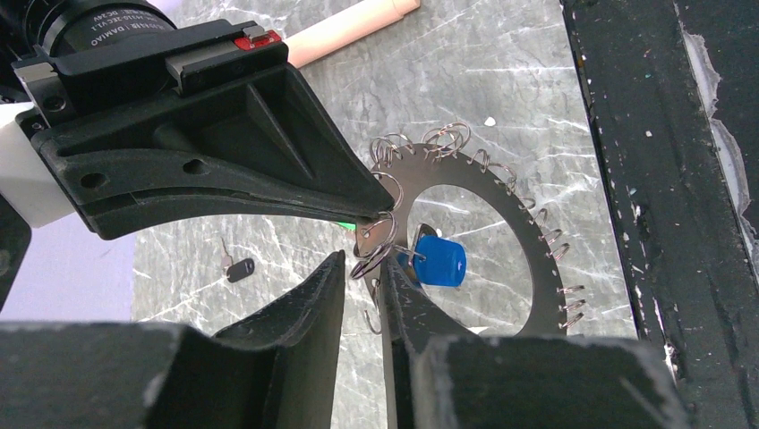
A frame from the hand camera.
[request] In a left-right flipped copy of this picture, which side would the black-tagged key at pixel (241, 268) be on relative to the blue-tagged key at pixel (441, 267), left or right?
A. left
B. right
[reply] B.
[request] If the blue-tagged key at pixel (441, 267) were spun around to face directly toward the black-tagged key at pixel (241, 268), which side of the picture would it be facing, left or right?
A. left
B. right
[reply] A.
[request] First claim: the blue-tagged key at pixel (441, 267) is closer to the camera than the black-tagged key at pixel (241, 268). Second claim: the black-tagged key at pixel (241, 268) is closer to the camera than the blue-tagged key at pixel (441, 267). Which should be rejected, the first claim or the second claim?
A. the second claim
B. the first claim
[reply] A.
